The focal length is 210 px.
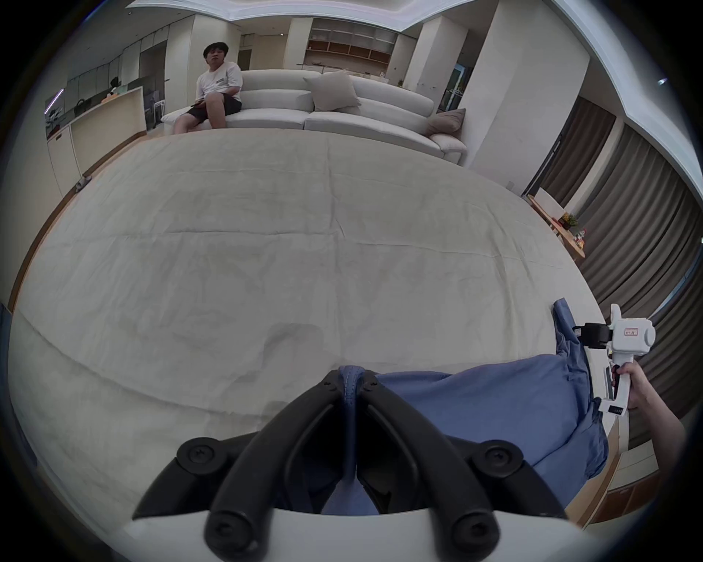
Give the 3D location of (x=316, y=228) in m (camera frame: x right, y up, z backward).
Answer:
(-0.049, 0.075, -0.283)

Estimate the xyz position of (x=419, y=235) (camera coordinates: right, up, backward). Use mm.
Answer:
(112, 78, -328)

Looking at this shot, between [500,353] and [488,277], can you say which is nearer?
[500,353]

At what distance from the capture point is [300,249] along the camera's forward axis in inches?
9.98

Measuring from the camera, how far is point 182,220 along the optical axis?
24.1 centimetres

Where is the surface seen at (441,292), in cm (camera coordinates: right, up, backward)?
(12.2, -1.4, -26.5)

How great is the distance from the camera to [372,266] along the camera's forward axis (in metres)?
0.262

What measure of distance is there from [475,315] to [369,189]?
297 millimetres

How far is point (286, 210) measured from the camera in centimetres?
29.4

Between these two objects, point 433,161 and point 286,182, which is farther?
point 433,161

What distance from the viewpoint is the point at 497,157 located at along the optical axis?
4.257ft

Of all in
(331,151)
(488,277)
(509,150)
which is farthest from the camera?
(509,150)

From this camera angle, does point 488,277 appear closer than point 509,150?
Yes

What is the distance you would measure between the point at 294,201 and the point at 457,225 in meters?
0.321

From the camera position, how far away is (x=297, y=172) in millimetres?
377

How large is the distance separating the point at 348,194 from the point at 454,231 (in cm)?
21.6

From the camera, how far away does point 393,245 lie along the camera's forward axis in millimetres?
297

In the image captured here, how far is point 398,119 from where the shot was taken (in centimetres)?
159.3

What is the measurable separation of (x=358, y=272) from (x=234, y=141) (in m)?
0.576

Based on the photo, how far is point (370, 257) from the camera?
0.271 metres

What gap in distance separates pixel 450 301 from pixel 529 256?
38.4cm

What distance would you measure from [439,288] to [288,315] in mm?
197

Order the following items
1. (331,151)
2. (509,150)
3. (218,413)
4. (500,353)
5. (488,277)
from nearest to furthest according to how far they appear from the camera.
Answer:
(218,413), (500,353), (488,277), (331,151), (509,150)
